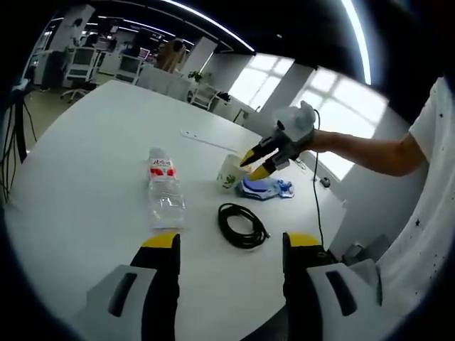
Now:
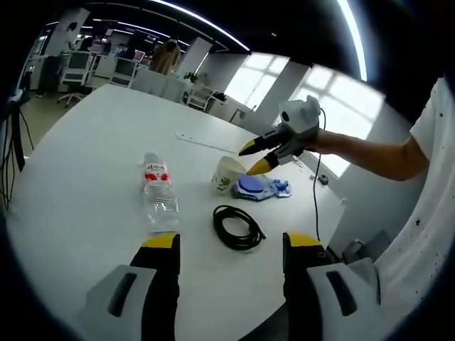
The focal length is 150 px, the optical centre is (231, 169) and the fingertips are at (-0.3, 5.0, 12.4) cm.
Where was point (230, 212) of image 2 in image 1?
[235, 210]
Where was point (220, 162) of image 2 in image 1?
[226, 160]
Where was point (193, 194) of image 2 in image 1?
[198, 191]
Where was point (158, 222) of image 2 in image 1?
[163, 217]
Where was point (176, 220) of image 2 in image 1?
[182, 216]
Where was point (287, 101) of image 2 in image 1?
[286, 107]
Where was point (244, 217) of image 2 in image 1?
[249, 216]
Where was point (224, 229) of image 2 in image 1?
[229, 227]
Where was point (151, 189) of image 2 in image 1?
[156, 184]
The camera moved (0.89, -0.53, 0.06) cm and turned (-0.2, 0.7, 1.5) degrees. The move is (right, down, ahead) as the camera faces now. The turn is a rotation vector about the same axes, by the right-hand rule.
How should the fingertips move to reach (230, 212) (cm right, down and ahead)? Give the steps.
In image 1: (235, 210)
Lens distortion: small
Without the rotation = (235, 210) rotated by (0.2, -0.7, -1.5) degrees = (234, 209)
Disparity in x = 234 - 230 = 4 px, too small to triangulate
Depth by eye ≈ 33.1 cm
Right of the camera ≈ -0.2 cm
Down from the camera ≈ 9.8 cm
From the fingertips = (right, down, depth) - fingertips = (-0.2, 9.8, 33.1) - (-0.3, 5.0, 12.4) = (0.1, 4.8, 20.7) cm
Would the fingertips close on that exact spot? no
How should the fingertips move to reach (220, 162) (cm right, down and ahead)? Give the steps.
In image 1: (226, 160)
Lens distortion: small
Without the rotation = (226, 160) rotated by (0.2, -0.7, -1.5) degrees = (224, 160)
Disparity in x = 224 - 220 = 4 px, too small to triangulate
Depth by eye ≈ 35.5 cm
Right of the camera = (x - centre x) · depth / focal length = (220 - 231) · 35.5 / 150 = -2.6 cm
Down from the camera = (y - centre y) · depth / focal length = (162 - 169) · 35.5 / 150 = -1.7 cm
From the fingertips = (right, down, depth) - fingertips = (-2.6, -1.7, 35.5) - (-0.3, 5.0, 12.4) = (-2.3, -6.7, 23.1) cm
Would the fingertips close on that exact spot? no
